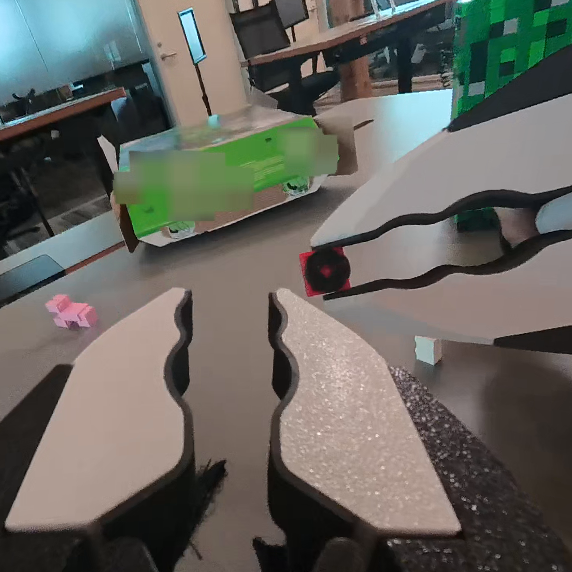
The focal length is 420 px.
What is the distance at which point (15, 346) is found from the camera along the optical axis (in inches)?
13.06

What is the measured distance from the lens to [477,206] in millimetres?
153

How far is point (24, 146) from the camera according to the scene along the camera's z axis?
1472 mm

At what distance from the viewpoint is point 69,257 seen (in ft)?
1.627

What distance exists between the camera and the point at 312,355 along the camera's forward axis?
9.9cm

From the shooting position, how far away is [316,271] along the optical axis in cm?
15.3

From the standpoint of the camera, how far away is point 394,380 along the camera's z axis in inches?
3.68

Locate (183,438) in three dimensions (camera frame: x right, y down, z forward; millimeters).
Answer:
(-19, 28, 72)

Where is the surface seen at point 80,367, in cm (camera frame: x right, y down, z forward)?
(-4.7, 1.9, 8.7)

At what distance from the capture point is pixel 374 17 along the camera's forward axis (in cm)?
272.2

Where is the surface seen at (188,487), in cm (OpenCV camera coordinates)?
(-1.8, 3.7, 7.1)

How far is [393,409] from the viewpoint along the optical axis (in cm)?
8.5

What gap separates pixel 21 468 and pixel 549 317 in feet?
0.484
